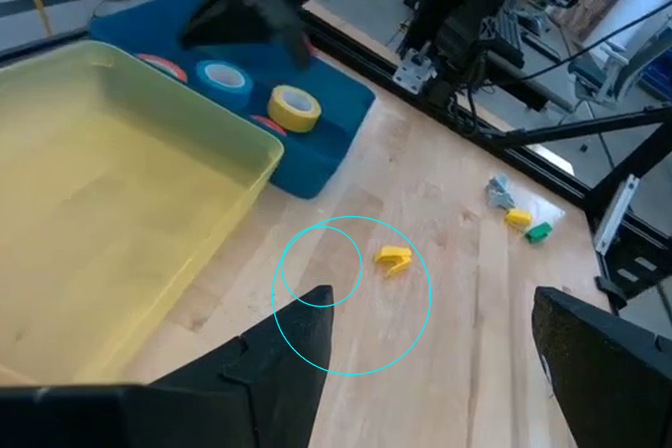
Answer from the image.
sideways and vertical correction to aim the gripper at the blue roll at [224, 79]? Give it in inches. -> 8.1 to the left / 2.3 up
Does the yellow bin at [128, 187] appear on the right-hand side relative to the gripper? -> No.
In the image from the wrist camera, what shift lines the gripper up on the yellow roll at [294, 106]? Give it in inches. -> 5.2 to the left / 1.1 up
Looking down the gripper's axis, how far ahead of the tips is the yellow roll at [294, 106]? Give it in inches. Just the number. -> 16.3
